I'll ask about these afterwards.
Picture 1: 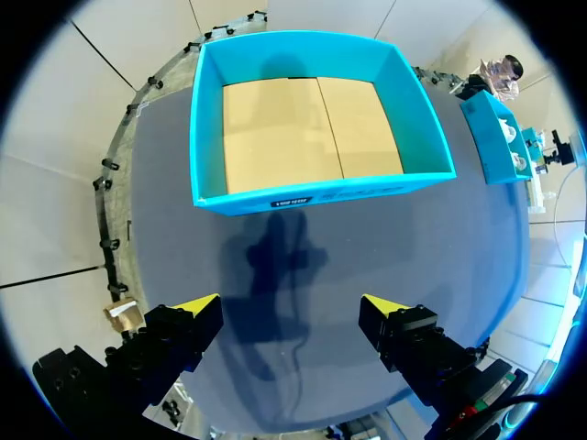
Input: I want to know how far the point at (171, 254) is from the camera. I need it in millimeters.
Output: 321 millimetres
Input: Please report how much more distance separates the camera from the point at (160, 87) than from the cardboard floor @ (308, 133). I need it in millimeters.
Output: 726 millimetres
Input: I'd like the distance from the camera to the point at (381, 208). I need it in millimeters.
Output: 352 millimetres
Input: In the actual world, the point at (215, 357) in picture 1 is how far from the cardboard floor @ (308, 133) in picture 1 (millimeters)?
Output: 498 millimetres
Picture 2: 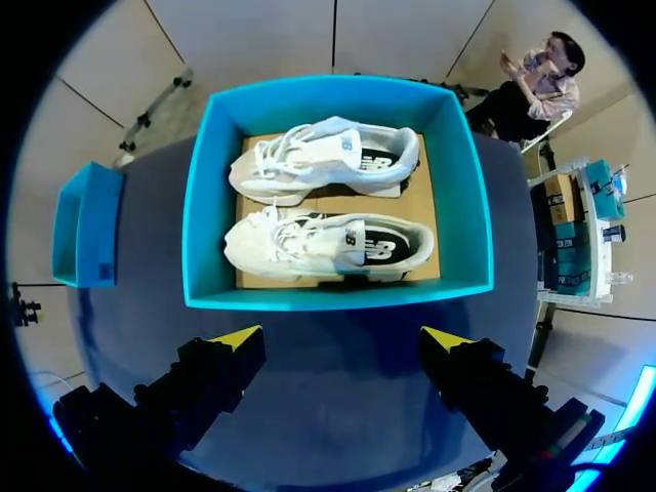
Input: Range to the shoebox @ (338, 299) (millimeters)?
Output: 224 millimetres
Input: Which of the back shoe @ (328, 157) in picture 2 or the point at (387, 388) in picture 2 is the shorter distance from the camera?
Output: the back shoe @ (328, 157) in picture 2
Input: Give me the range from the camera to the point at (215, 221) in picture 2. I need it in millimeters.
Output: 270 millimetres
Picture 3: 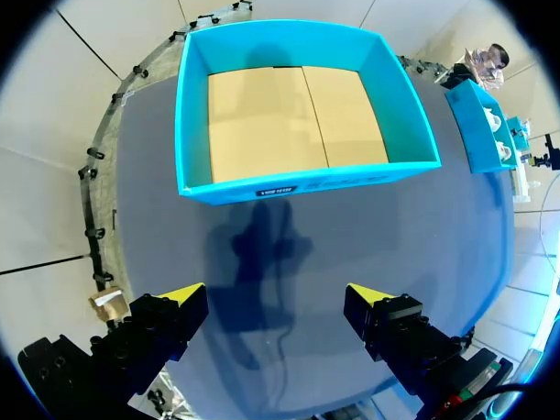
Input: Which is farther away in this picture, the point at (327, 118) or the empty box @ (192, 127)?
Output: the point at (327, 118)
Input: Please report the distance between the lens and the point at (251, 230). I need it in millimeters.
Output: 334 millimetres
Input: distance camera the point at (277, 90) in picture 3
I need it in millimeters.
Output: 345 millimetres
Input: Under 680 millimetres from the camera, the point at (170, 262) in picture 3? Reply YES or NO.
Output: YES
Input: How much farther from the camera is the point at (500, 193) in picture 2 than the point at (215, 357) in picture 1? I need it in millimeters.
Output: 59 millimetres
